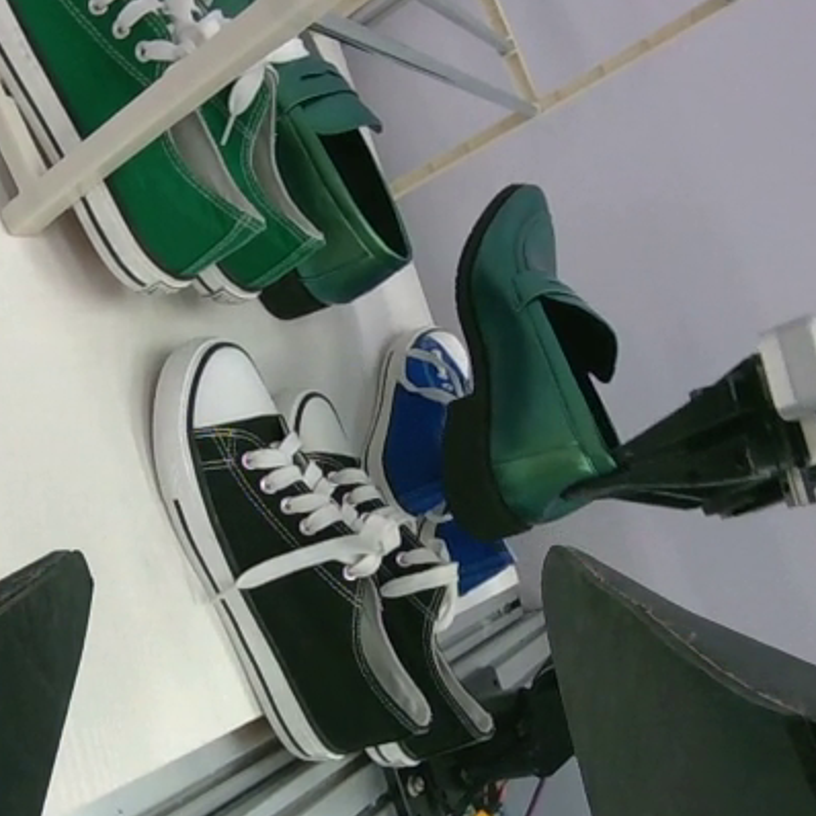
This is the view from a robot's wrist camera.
> Is the dark green loafer at (532, 433) the wrong answer to 'which is more to the left in this image, the dark green loafer at (532, 433) or the black sneaker at (286, 568)?'
(1) yes
(2) no
(1)
> Would pulling the dark green loafer at (532, 433) to the right bring it closer to the centre of the photo?
(1) yes
(2) no
(2)
